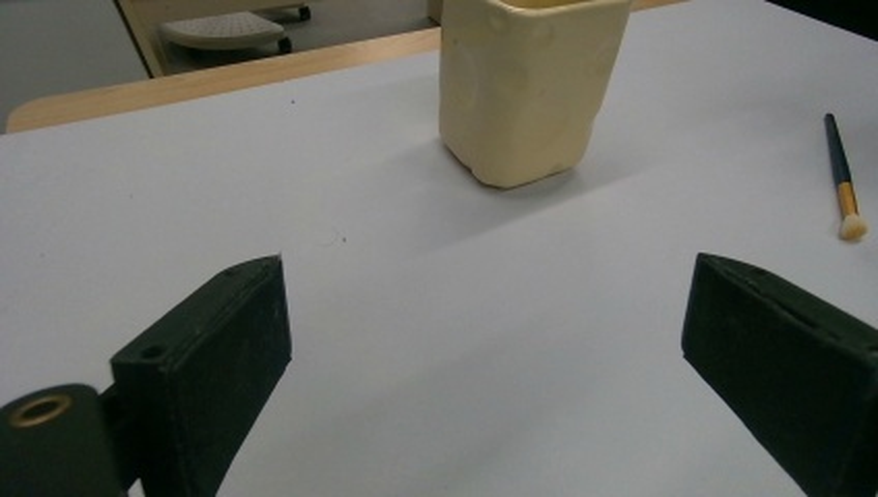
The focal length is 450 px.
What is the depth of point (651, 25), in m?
0.49
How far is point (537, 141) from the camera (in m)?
0.26
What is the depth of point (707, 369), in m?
0.09
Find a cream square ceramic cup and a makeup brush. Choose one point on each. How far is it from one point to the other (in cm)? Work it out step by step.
Cream square ceramic cup: pixel (529, 48), depth ≈ 21.3 cm
Makeup brush: pixel (854, 226), depth ≈ 26.3 cm
Offset in the image plane ≈ 21.8 cm
Depth offset = 26.3 - 21.3 = 5.0 cm
Straight-line distance = √(offset in the image plane² + depth offset²) = √(21.8² + 5.0²) = 22.4 cm
